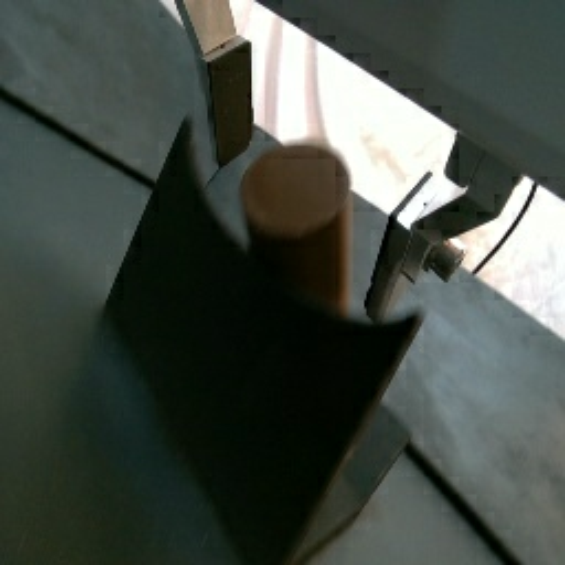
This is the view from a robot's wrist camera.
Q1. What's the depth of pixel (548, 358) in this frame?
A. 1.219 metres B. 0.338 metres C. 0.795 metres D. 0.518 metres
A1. B.

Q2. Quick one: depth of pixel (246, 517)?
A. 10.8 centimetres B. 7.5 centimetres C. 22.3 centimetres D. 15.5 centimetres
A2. A.

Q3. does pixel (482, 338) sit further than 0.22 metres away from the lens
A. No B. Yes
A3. B.

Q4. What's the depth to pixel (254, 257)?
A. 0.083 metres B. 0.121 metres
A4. B.

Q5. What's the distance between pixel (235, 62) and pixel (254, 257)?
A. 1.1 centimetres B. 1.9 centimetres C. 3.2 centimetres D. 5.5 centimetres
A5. D.

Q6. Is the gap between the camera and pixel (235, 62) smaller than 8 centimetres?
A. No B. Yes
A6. A.

